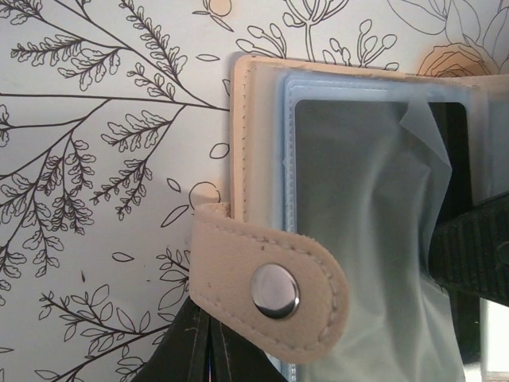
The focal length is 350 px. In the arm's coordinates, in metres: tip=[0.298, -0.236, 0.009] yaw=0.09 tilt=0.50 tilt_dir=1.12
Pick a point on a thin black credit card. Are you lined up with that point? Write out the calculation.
Thin black credit card: at (452, 158)
Going straight down, the gripper lands at: (208, 310)
Offset right in the image: about 0.081 m
Offset up in the image: about 0.043 m
Image right, in the arm's axes = (cos(yaw), sin(yaw)) = (cos(0.09), sin(0.09)) = (0.996, 0.090)
Image up, in the arm's axes = (-sin(yaw), cos(yaw)) = (-0.090, 0.996)
Move = offset right * image right + offset up * image up = 0.081 * (0.996, 0.090) + 0.043 * (-0.090, 0.996) = (0.077, 0.050) m
Goal = tip + move = (0.298, -0.236) + (0.077, 0.050) = (0.375, -0.186) m
Length of the move = sqrt(0.077^2 + 0.050^2) = 0.092 m
Lined up (within 0.02 m)? 0.092 >= 0.02, so no
